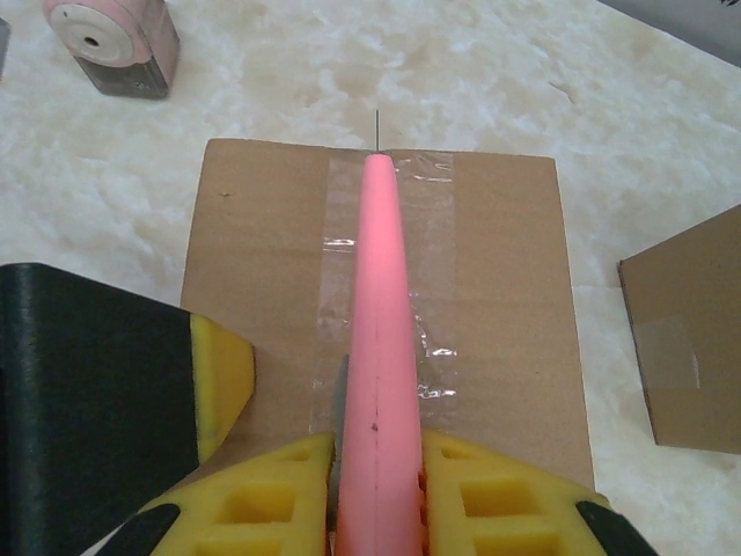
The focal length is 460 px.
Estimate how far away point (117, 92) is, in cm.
34.8
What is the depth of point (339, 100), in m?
0.369
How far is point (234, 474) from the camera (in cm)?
7.2
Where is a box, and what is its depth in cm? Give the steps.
Position in the image: (680, 284)
Endpoints: (680, 234), (680, 446)
Apparent span = 446 - 234 = 212 px
Physical span ≈ 13.5 cm
Distance = focal length * physical span / apparent span = 460 * 13.5 / 212 = 29.3 cm
